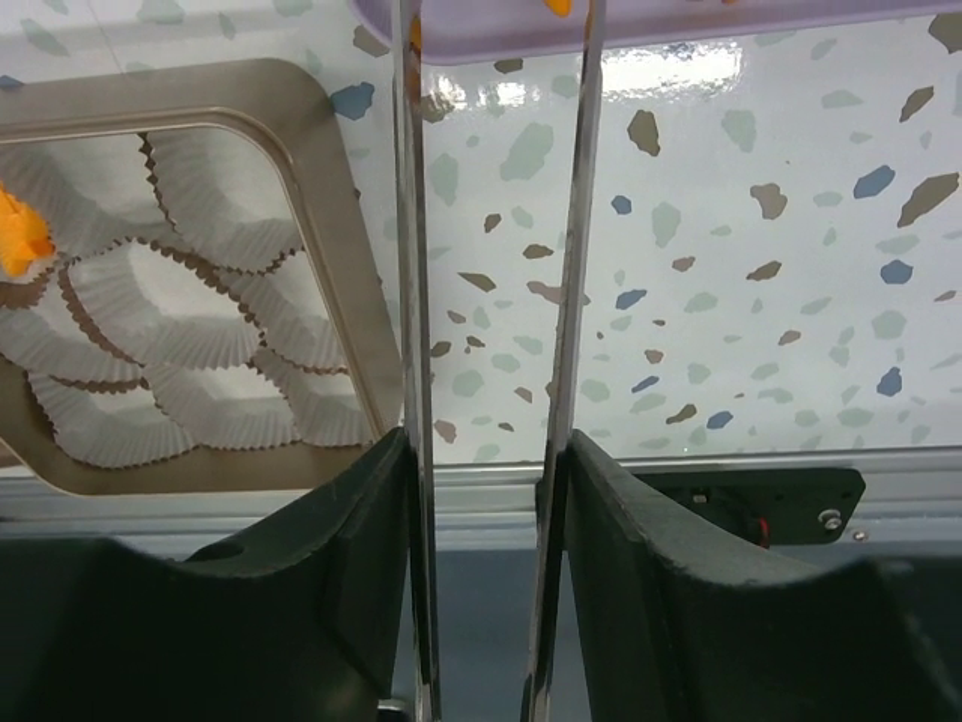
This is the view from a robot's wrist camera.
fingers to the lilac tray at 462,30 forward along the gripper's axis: 141 millimetres
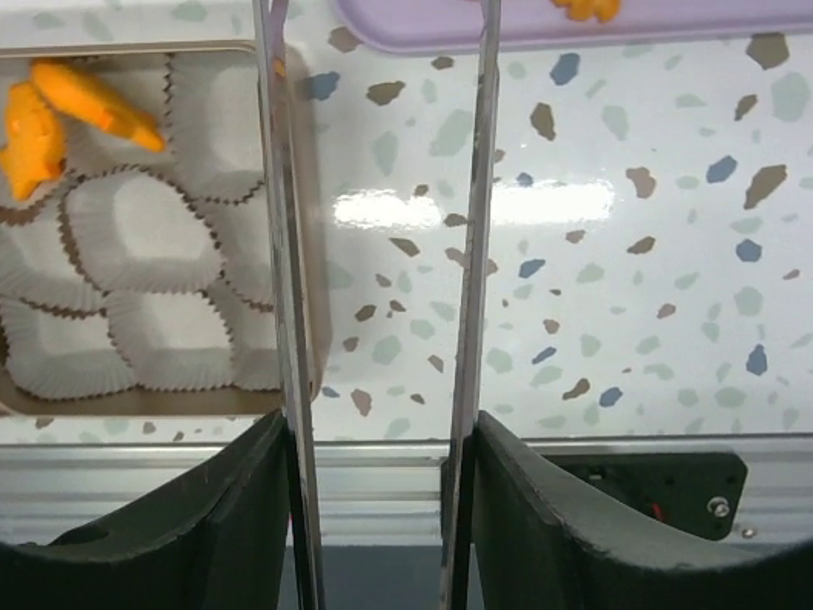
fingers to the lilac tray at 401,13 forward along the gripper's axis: 224 millimetres
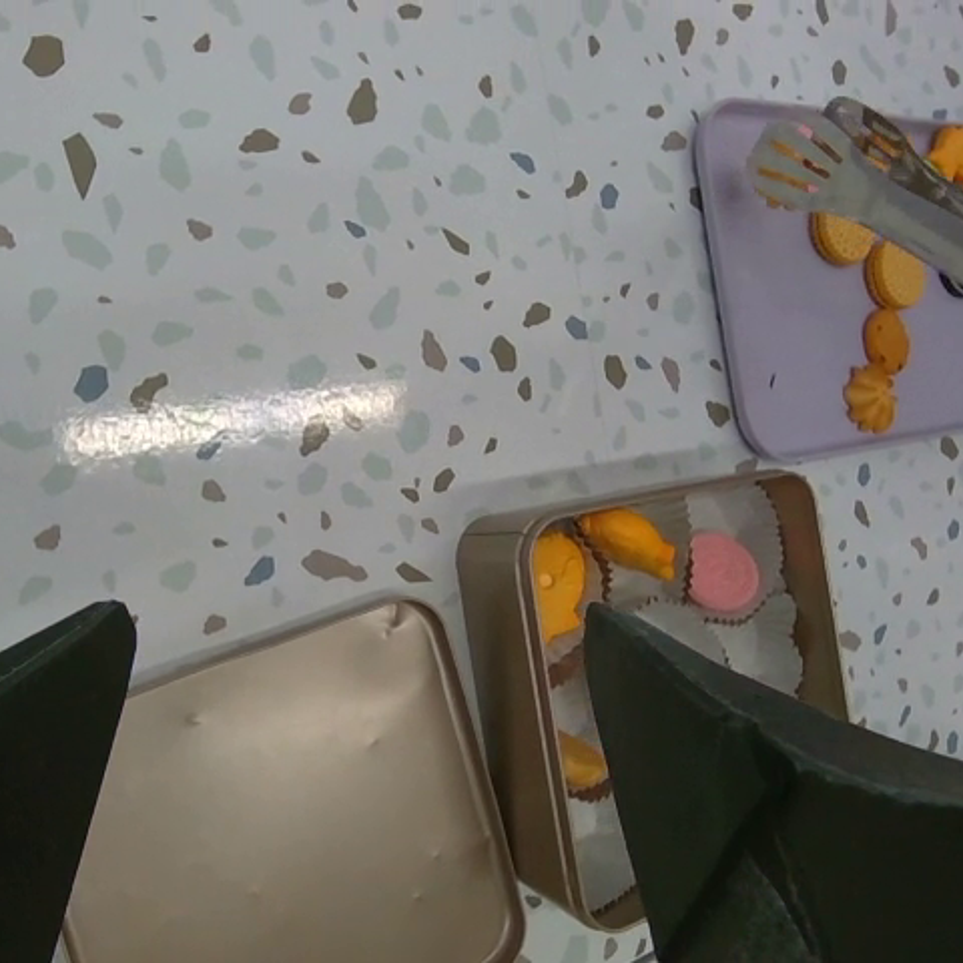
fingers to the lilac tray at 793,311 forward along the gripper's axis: 323 millimetres
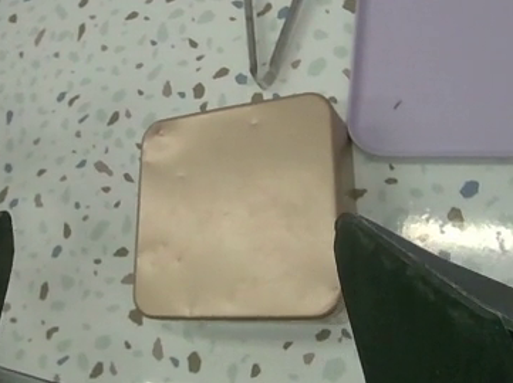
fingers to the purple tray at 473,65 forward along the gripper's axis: 276 millimetres
